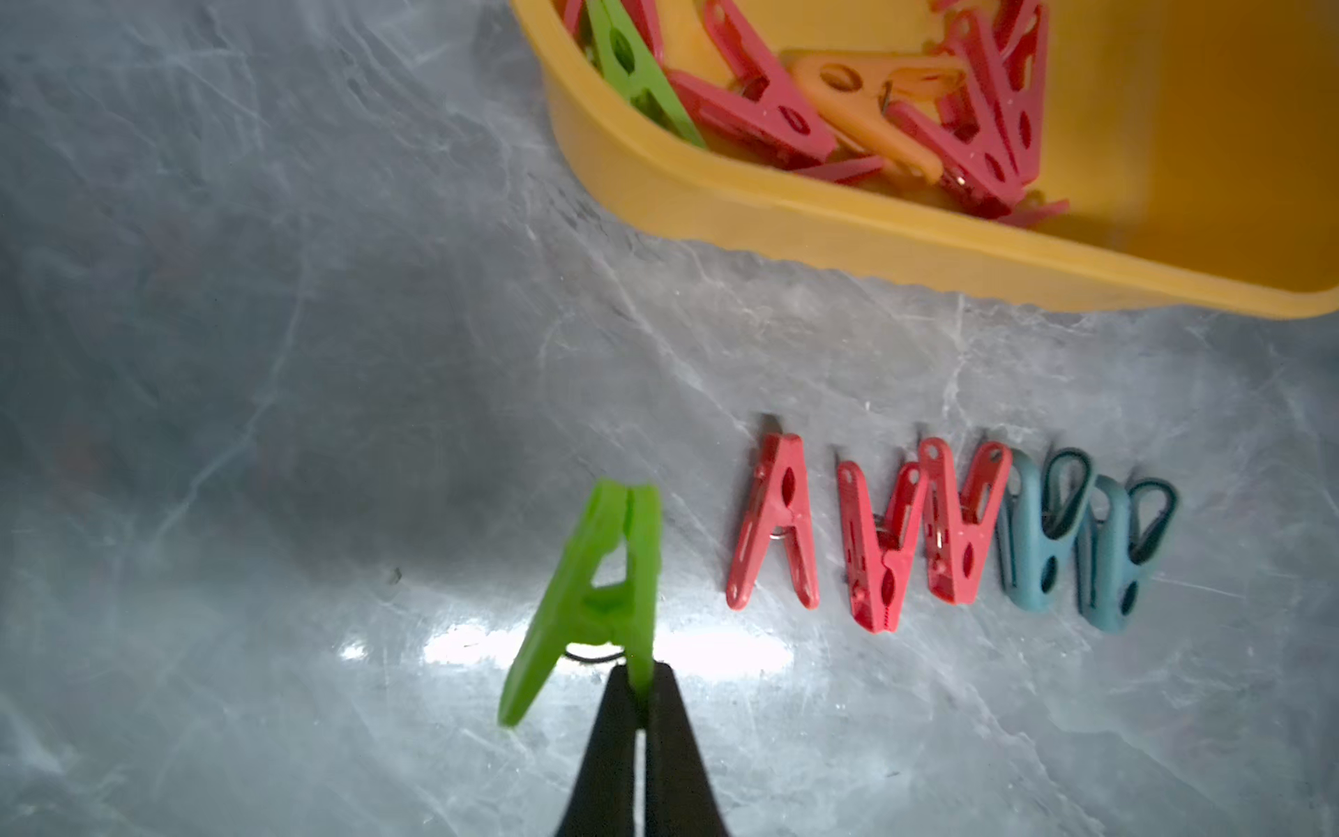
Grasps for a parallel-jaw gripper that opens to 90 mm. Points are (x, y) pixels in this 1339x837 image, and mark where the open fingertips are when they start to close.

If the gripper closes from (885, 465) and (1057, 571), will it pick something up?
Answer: Yes

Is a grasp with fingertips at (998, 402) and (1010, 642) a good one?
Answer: Yes

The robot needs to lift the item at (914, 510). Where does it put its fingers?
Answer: [[958, 412], [960, 625]]

